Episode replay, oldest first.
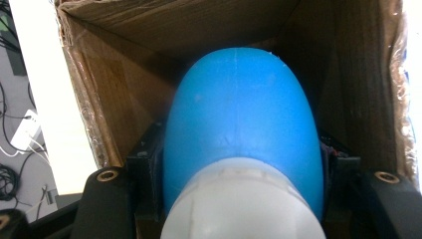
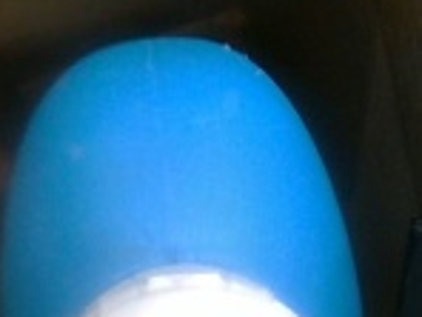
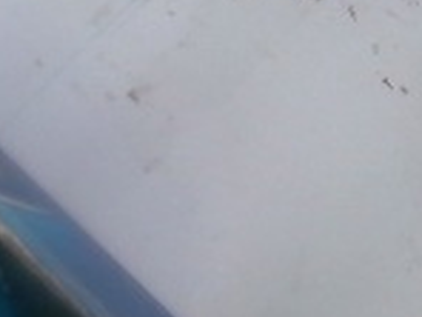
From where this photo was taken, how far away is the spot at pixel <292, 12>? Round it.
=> 0.37 meters
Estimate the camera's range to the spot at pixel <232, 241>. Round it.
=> 0.36 meters
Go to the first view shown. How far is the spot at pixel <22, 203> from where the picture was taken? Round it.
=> 1.13 meters
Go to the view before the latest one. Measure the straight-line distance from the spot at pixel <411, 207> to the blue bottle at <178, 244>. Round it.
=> 0.06 meters
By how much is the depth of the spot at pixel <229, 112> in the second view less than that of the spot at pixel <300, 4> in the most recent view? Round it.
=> 0.28 meters
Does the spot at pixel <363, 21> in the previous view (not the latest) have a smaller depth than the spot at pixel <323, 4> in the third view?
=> yep
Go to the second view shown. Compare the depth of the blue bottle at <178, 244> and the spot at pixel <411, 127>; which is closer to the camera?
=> the blue bottle at <178, 244>
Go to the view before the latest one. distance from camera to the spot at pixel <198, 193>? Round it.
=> 0.08 meters
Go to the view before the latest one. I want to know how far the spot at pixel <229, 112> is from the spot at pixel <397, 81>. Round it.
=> 0.04 meters
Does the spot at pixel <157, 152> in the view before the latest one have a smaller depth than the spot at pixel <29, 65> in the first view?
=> yep
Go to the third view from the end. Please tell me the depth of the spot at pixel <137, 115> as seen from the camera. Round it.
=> 0.09 meters
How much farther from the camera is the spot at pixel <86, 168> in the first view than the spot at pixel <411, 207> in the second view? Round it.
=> 0.17 meters
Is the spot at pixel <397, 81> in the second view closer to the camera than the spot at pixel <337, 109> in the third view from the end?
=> nope
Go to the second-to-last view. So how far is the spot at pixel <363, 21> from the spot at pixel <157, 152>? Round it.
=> 0.06 meters
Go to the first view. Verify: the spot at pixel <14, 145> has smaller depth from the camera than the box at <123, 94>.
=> nope
